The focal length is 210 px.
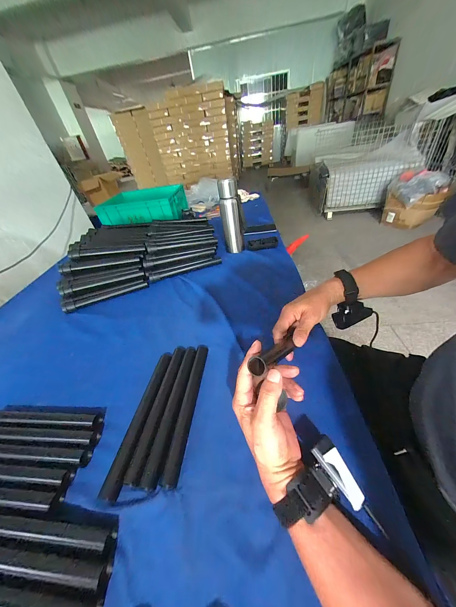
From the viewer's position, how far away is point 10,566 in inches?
10.01

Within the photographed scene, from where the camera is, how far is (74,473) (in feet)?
1.048

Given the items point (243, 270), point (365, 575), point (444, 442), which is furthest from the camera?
point (243, 270)

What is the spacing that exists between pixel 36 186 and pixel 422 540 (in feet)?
6.023

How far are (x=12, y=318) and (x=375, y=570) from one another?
98.6 centimetres

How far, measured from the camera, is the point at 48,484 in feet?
1.016

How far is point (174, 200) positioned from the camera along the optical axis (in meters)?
1.071

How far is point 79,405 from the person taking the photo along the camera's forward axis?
16.08 inches

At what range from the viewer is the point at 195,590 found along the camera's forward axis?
0.225m

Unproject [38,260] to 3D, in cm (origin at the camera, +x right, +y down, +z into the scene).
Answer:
(-98.9, -23.5, 111.8)

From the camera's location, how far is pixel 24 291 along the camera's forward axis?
0.798 m

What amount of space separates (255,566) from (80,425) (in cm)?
32.1

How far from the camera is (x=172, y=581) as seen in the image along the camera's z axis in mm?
233

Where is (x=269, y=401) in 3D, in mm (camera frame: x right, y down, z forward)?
(49, 111, 241)

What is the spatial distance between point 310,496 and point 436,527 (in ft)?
0.710

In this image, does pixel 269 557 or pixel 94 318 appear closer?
pixel 269 557

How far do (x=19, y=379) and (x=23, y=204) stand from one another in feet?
3.536

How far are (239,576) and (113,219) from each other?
1.300 metres

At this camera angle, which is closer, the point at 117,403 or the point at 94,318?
the point at 117,403

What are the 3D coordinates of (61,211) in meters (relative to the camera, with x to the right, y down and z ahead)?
(-1.003, -0.570, 1.280)

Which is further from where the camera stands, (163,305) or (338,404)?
(163,305)

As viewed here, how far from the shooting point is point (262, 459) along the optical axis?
242 millimetres

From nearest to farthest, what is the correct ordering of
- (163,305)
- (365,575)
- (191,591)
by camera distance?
(365,575), (191,591), (163,305)
